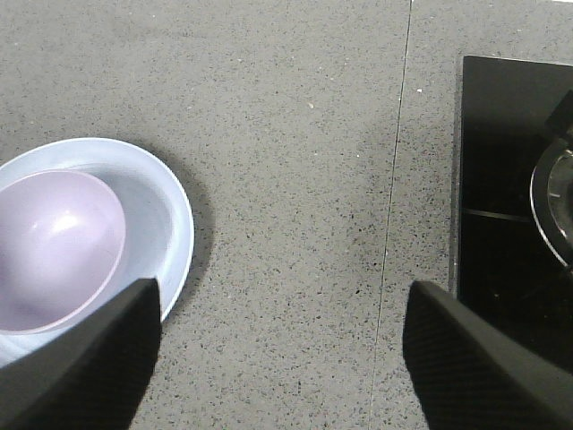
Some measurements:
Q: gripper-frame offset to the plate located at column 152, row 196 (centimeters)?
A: Left by 12.1 cm; down by 7.2 cm; forward by 28.3 cm.
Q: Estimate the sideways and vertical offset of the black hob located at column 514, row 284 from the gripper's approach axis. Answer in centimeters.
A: Right by 18.8 cm; down by 12.4 cm.
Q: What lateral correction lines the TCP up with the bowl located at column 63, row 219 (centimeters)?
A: Left by 20.0 cm.
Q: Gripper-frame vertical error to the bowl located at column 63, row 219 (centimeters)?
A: Down by 9.0 cm.
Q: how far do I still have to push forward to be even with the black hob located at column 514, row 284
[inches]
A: ~8.4 in.
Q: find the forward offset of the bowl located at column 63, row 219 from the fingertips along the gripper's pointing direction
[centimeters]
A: ~27.3 cm.
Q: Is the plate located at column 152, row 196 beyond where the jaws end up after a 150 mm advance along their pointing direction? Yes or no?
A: Yes.
